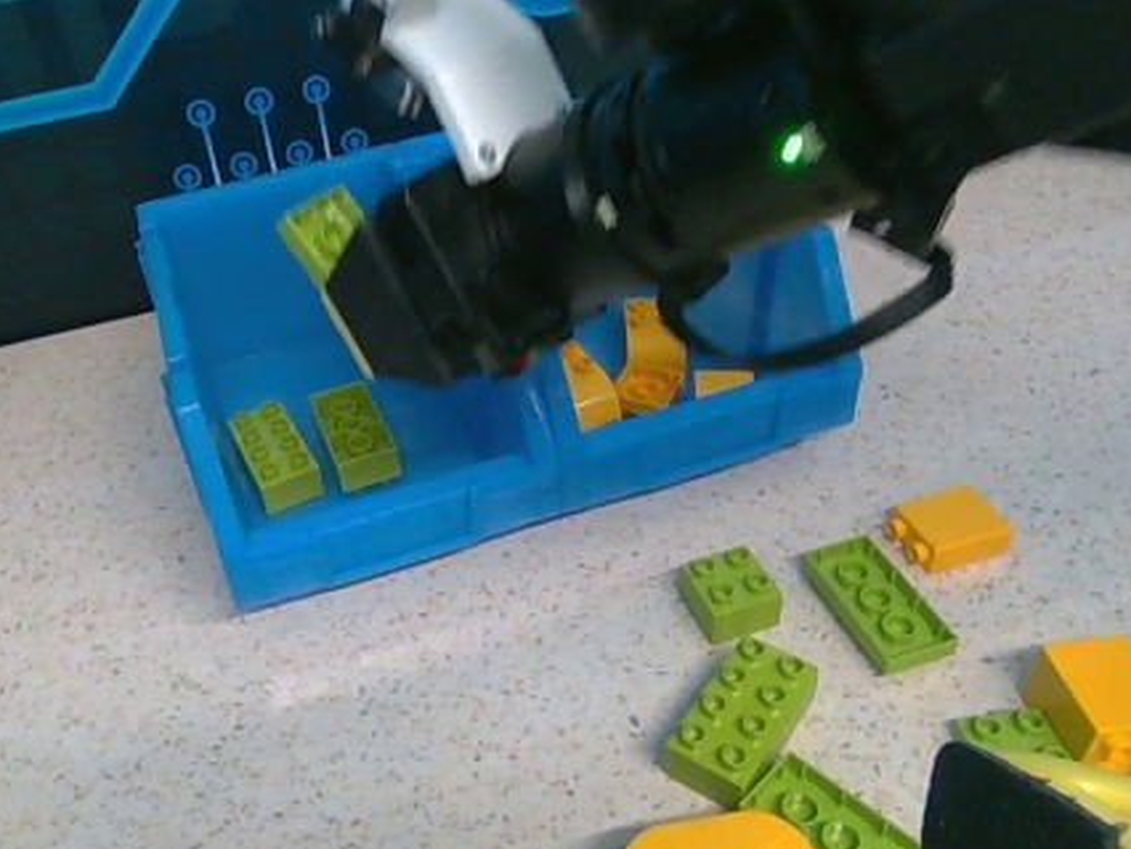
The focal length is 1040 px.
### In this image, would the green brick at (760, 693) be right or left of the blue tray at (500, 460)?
Right

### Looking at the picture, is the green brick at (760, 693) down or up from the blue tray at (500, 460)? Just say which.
Down

